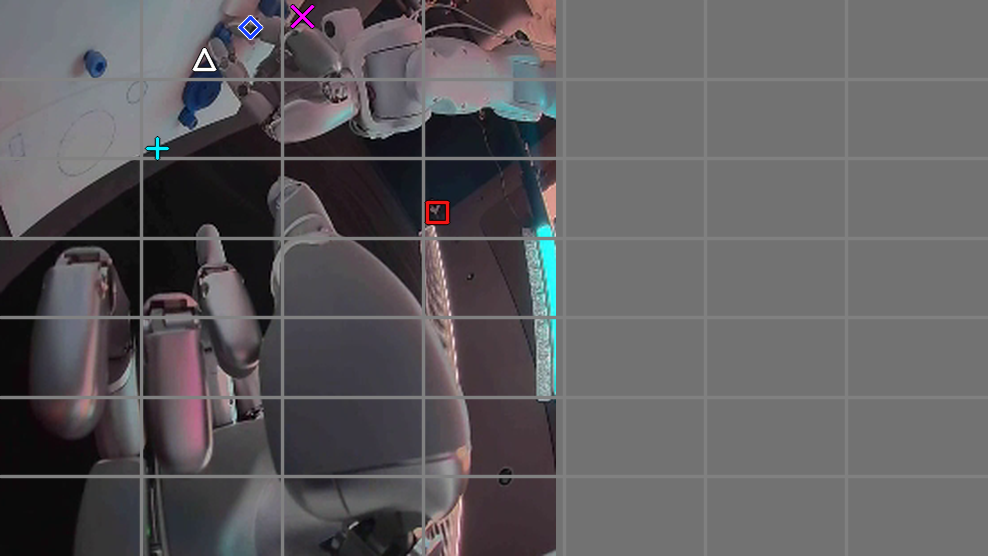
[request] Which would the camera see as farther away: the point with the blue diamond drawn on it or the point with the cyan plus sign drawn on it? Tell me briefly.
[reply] The point with the cyan plus sign drawn on it is the farther one.
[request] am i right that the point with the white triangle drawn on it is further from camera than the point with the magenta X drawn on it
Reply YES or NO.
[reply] NO
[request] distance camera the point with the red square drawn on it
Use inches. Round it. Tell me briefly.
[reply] 115 inches or so.
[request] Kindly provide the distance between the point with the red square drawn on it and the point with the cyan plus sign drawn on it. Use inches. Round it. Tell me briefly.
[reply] Around 143 inches, point to point.
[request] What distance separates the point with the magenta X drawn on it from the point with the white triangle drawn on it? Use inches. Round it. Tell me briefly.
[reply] It comes to 9 inches.
